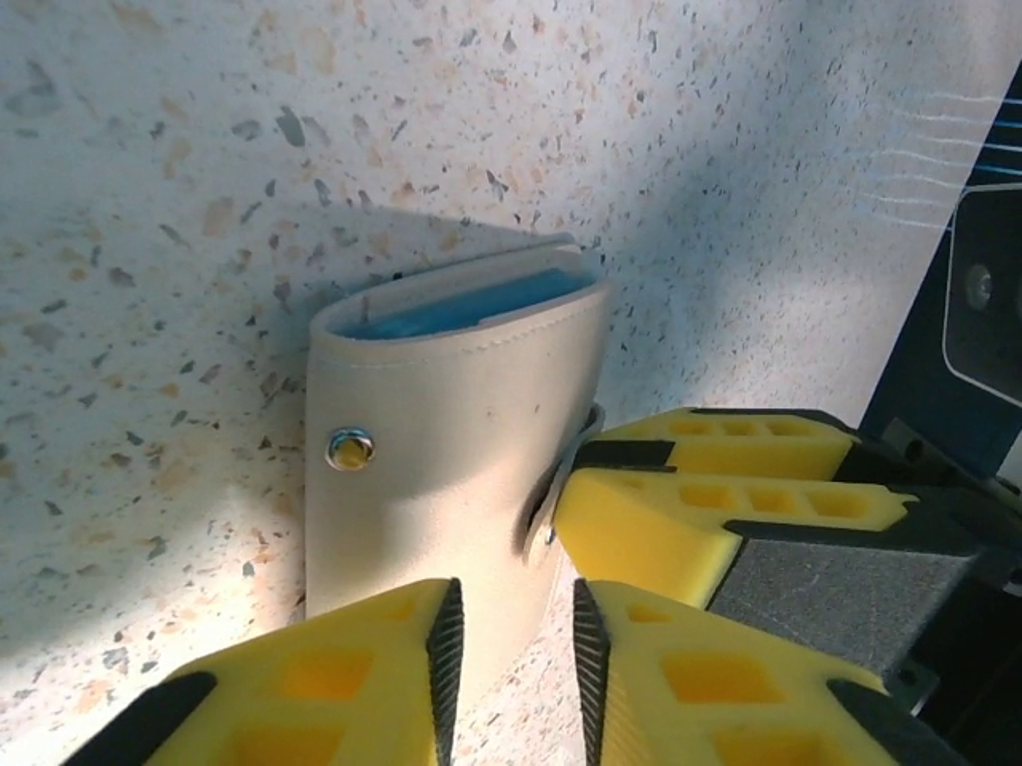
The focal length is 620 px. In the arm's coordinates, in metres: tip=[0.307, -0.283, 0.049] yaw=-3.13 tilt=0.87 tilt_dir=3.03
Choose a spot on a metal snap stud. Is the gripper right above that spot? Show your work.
Metal snap stud: at (347, 447)
Where the gripper would land: (428, 544)
Error right in the picture ≈ -0.009 m
Error up in the picture ≈ 0.024 m
Picture right, in the arm's axes = (cos(yaw), sin(yaw)) = (cos(-3.13), sin(-3.13)) = (-1.000, -0.012)
Picture up, in the arm's axes = (-sin(yaw), cos(yaw)) = (0.012, -1.000)
Move = error right × picture right + error up × picture up = -0.009 × (-1.000, -0.012) + 0.024 × (0.012, -1.000) = (0.009, -0.024) m
Target = tip + move = (0.307, -0.283) + (0.009, -0.024) = (0.316, -0.307) m
Distance to move = √(0.009² + (-0.024)²) = 0.026 m
Lined up (within 0.02 m)? 0.026 ≥ 0.02, so no
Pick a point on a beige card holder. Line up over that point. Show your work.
Beige card holder: at (447, 479)
Where the gripper would land: (428, 544)
Error right in the picture ≈ 0.005 m
Error up in the picture ≈ 0.012 m
Picture right, in the arm's axes = (cos(yaw), sin(yaw)) = (cos(-3.13), sin(-3.13)) = (-1.000, -0.012)
Picture up, in the arm's axes = (-sin(yaw), cos(yaw)) = (0.012, -1.000)
Move = error right × picture right + error up × picture up = 0.005 × (-1.000, -0.012) + 0.012 × (0.012, -1.000) = (-0.005, -0.012) m
Target = tip + move = (0.307, -0.283) + (-0.005, -0.012) = (0.302, -0.295) m
Distance to move = √((-0.005)² + (-0.012)²) = 0.013 m
Lined up to begin with (within 0.02 m)? 0.013 < 0.02, so yes
